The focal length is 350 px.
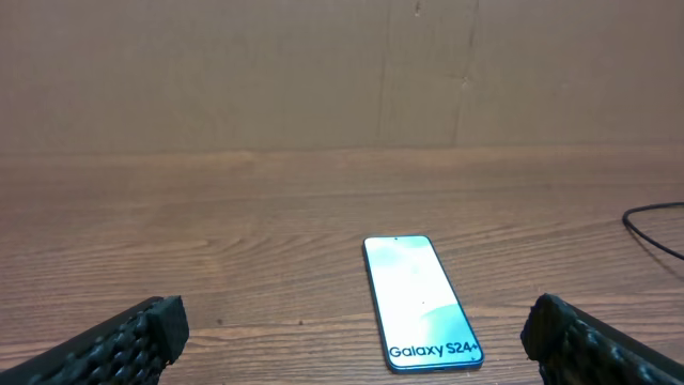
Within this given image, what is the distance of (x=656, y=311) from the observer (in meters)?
0.318

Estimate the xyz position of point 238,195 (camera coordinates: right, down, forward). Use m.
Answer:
(-0.142, 0.003, 0.474)

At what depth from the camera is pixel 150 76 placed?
1.753ft

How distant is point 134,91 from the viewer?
0.541 meters

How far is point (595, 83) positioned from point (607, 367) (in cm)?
73.8

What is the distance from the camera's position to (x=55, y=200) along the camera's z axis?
44.9 centimetres

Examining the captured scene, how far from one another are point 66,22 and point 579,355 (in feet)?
2.184

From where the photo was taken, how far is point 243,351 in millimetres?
270

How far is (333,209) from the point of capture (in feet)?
1.484

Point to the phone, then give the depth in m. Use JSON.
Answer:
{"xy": [420, 302], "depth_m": 0.311}

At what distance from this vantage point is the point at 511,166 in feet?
1.907

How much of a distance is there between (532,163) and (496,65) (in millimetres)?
179

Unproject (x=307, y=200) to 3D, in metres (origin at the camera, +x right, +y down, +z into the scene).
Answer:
(-0.048, 0.010, 0.469)

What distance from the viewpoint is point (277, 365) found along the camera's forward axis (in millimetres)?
261

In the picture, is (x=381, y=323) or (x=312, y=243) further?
(x=312, y=243)

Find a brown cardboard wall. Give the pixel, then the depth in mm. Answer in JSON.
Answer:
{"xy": [320, 74], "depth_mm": 566}

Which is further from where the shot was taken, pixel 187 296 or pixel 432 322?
pixel 187 296

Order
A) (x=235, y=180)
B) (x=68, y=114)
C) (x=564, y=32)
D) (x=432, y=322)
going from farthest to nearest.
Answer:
(x=564, y=32) → (x=68, y=114) → (x=235, y=180) → (x=432, y=322)

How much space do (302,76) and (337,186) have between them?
0.648ft
